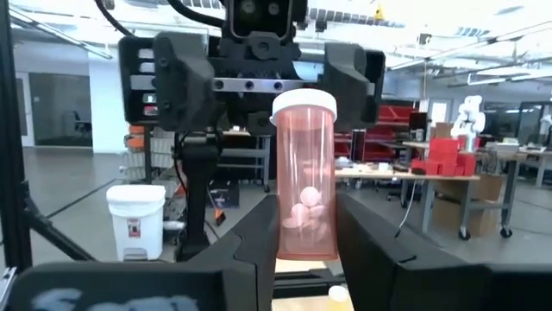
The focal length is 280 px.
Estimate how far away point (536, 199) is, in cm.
449.7
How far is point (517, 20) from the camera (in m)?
4.132
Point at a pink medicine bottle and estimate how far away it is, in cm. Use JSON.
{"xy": [304, 185], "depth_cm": 9.8}
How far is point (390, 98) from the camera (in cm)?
504.7
